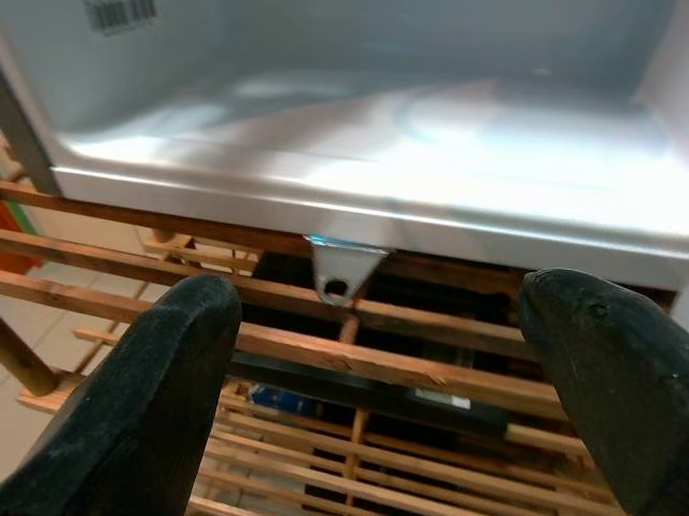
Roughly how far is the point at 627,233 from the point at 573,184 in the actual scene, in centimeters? 3.8 centimeters
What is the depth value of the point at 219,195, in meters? 0.243 meters
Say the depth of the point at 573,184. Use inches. 8.9 inches
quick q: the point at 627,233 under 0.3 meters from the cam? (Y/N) Y
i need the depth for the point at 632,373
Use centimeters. 6.5 centimeters
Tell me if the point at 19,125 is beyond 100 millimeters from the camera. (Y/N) Y
